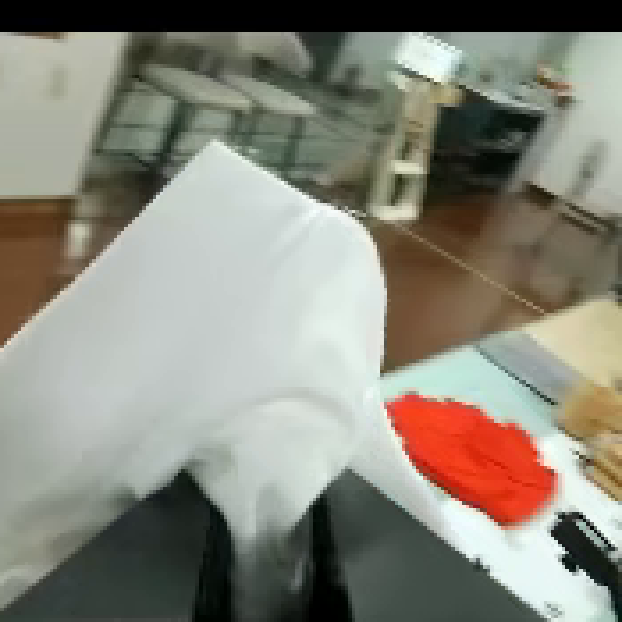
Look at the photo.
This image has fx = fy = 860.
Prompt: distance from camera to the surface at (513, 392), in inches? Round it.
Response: roughly 67in

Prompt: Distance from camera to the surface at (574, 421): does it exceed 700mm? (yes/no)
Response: yes

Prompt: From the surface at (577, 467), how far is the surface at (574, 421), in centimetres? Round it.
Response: roughly 16cm

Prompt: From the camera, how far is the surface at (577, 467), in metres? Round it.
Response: roughly 1.52m

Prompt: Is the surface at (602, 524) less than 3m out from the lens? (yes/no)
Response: yes

